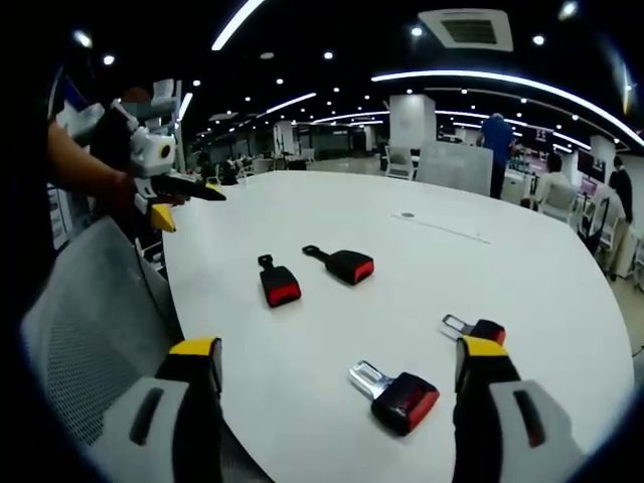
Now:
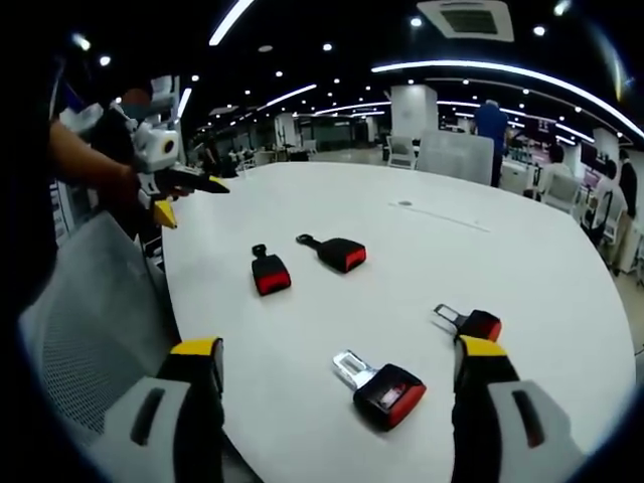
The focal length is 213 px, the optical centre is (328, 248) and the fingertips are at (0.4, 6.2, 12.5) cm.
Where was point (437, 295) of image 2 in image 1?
[441, 304]
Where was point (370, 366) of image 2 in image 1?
[386, 376]
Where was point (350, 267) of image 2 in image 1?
[359, 279]
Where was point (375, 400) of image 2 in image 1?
[395, 407]
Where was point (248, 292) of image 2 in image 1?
[257, 303]
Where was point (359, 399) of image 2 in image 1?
[378, 408]
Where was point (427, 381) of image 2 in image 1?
[439, 387]
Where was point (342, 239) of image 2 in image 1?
[349, 252]
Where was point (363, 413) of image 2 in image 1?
[381, 420]
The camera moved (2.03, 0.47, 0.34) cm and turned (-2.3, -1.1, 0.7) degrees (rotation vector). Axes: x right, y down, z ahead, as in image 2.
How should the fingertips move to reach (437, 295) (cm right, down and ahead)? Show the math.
Match in image 1: (441, 304)
Lens distortion: too large to triangulate
Estimated depth ≈ 26.0 cm
Right of the camera ≈ 14.8 cm
Down from the camera ≈ 6.4 cm
Offset = (right, down, depth) - fingertips = (14.8, 6.4, 26.0) - (0.4, 6.2, 12.5) = (14.4, 0.2, 13.5) cm
Would closing now pinch that exact spot? no
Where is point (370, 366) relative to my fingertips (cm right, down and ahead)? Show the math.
Match in image 1: (386, 376)
Lens distortion: too large to triangulate
Estimated depth ≈ 18.2 cm
Right of the camera ≈ 4.1 cm
Down from the camera ≈ 11.5 cm
Offset = (right, down, depth) - fingertips = (4.1, 11.5, 18.2) - (0.4, 6.2, 12.5) = (3.7, 5.3, 5.7) cm
Would closing now pinch that exact spot? no
